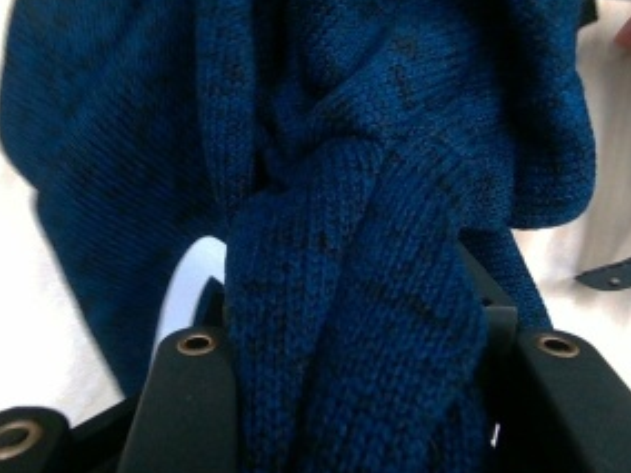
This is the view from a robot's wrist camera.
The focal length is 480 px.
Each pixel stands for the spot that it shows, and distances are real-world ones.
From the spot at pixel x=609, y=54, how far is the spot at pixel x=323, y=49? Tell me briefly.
Around 190 millimeters, point to point.
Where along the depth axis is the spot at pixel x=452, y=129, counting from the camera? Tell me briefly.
Close to 96 millimeters.
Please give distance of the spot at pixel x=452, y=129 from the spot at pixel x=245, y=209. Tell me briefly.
~44 millimeters
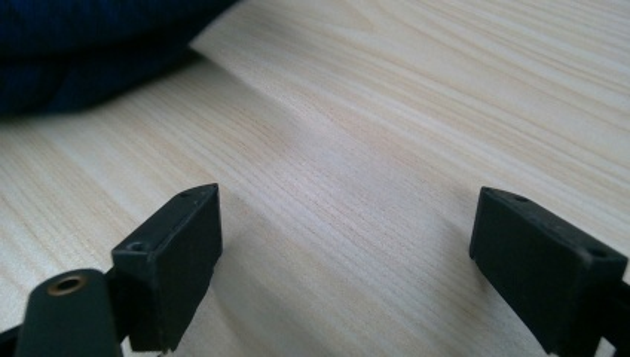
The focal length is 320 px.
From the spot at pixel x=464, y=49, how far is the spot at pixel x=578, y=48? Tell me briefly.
Around 53 millimeters, point to point.
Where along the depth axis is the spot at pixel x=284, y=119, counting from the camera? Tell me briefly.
Close to 130 millimeters.
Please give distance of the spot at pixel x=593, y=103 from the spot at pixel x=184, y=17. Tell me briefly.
~166 millimeters
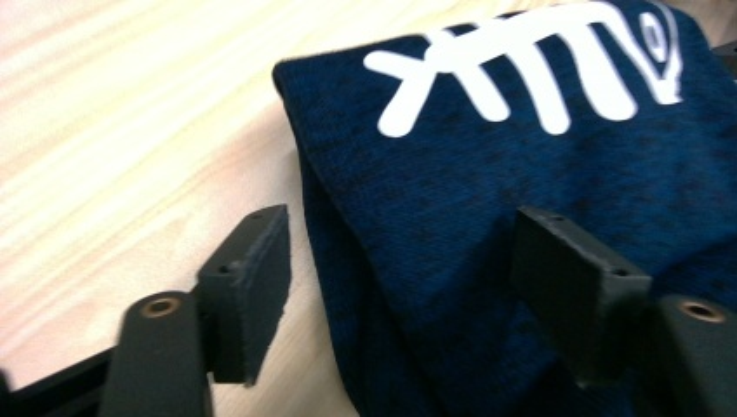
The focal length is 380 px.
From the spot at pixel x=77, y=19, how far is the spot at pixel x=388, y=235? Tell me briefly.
Around 186 millimeters, point to point.
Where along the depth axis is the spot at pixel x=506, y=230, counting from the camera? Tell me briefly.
Close to 107 millimeters.
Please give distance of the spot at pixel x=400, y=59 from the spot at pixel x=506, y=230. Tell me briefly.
~61 millimeters
